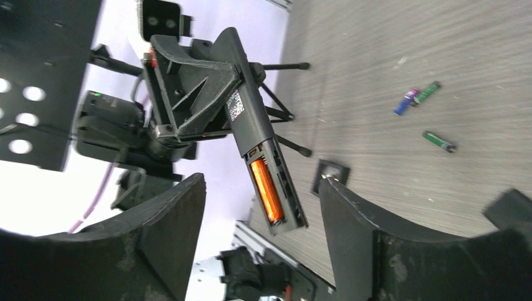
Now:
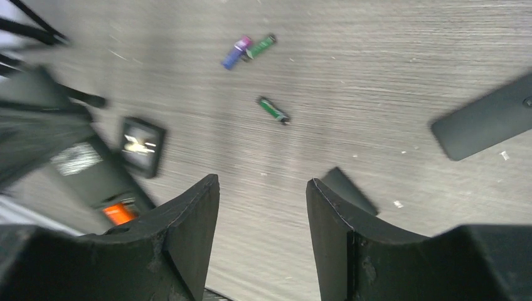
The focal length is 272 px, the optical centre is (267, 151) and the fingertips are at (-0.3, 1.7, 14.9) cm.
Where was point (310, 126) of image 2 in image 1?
[478, 151]
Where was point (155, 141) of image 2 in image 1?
[340, 177]
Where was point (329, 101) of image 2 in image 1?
[497, 125]
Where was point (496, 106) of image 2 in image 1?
out of view
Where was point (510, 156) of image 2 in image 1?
out of view
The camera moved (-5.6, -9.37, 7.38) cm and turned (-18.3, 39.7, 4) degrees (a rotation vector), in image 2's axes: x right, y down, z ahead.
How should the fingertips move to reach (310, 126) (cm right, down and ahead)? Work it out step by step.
In image 1: (478, 151)
Lens distortion: small
Corrected for the turn = (478, 151) rotated by (18.3, -39.7, -4) degrees = (258, 61)
Shift in y = 61 - 126 = -65 px
Pixels from centre = 61 - 151 = -90 px
Depth = (focal length * move down - pixels from centre * move ahead) / shift = (272 * (-9.37) - (-90) * 7.38) / (-65) = (-2548.64 - (-664.2)) / (-65) = -1884.44 / (-65) = 29.0 cm
Right of the camera = (x - centre x) * depth / focal length = (310 - 267) * 29.0 / 272 = 4.6 cm
Down from the camera = (y - centre y) * depth / focal length = (126 - 151) * 29.0 / 272 = -2.7 cm
Offset = (right, down, depth) - fingertips = (4.6, -2.7, 29.0) - (-0.3, 1.7, 14.9) = (4.9, -4.4, 14.1) cm
Between the fingers? no
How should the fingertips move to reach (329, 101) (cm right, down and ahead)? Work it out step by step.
In image 1: (497, 125)
Lens distortion: small
Corrected for the turn = (497, 125) rotated by (18.3, -39.7, -4) degrees = (271, 39)
Shift in y = 39 - 101 = -62 px
Pixels from centre = 39 - 151 = -112 px
Depth = (focal length * move down - pixels from centre * move ahead) / shift = (272 * (-9.37) - (-112) * 7.38) / (-62) = (-2548.64 - (-826.56)) / (-62) = -1722.08 / (-62) = 27.8 cm
Right of the camera = (x - centre x) * depth / focal length = (329 - 267) * 27.8 / 272 = 6.3 cm
Down from the camera = (y - centre y) * depth / focal length = (101 - 151) * 27.8 / 272 = -5.1 cm
Offset = (right, down, depth) - fingertips = (6.3, -5.1, 27.8) - (-0.3, 1.7, 14.9) = (6.6, -6.8, 12.9) cm
Between the fingers? no
